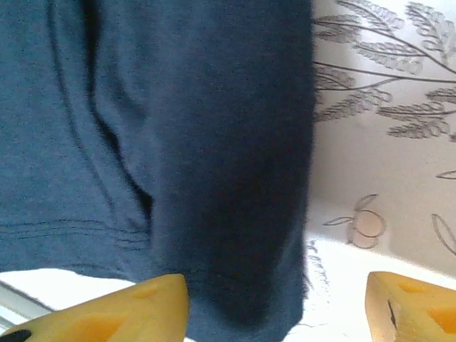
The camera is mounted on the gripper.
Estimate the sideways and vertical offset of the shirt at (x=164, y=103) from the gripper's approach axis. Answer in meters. 0.032 meters left and 0.043 meters up
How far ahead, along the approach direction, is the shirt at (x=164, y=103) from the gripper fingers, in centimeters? Roughly 2.8 centimeters
